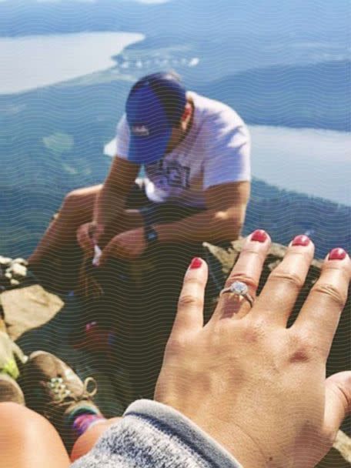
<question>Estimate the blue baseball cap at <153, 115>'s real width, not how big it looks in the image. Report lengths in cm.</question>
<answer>15.0cm.</answer>
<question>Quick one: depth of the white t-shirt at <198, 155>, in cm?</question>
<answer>244.4cm.</answer>
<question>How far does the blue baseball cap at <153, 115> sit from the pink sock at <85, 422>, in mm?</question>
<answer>829mm.</answer>
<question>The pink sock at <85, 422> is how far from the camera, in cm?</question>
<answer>211.5cm.</answer>
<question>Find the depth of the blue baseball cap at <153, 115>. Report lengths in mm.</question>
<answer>2416mm.</answer>
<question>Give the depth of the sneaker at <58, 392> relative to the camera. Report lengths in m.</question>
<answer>2.213m.</answer>
